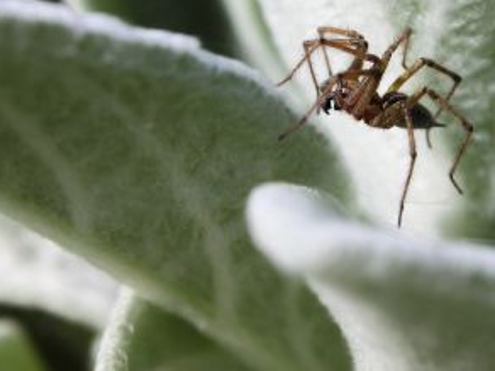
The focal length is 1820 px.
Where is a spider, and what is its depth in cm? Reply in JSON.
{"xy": [368, 95], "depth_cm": 18.1}
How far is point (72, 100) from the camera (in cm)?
13.7
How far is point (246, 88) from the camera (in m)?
0.14
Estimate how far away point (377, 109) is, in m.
0.18
